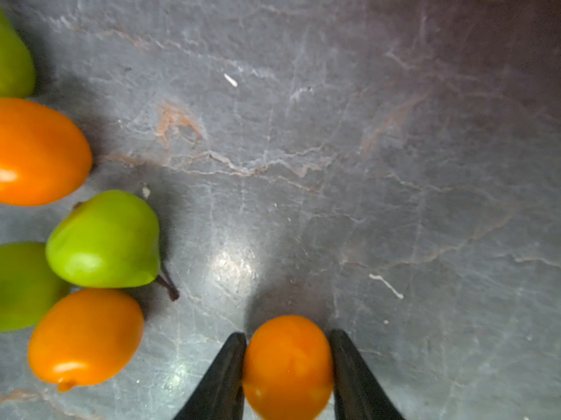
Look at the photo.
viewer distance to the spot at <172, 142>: 3.6 in
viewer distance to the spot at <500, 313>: 3.4 in
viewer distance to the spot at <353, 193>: 3.4 in
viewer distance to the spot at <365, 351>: 3.8 in
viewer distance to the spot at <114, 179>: 3.9 in
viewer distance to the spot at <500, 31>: 2.7 in
